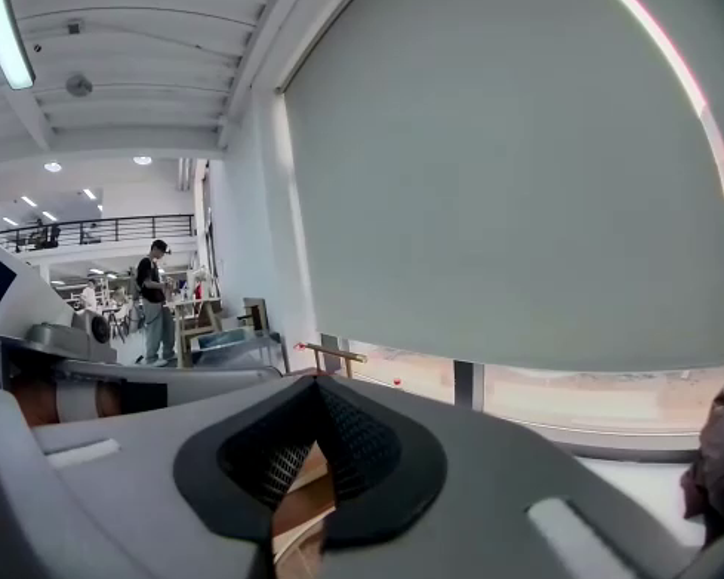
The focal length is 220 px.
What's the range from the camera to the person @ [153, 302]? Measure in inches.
Depth: 79.0 inches.
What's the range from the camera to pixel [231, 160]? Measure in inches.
Depth: 68.3 inches.
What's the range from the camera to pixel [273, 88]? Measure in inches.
Depth: 48.1 inches.
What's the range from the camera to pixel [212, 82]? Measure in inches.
Depth: 46.6 inches.
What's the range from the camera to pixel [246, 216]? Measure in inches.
Depth: 61.4 inches.
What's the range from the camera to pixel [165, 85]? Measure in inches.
Depth: 38.3 inches.
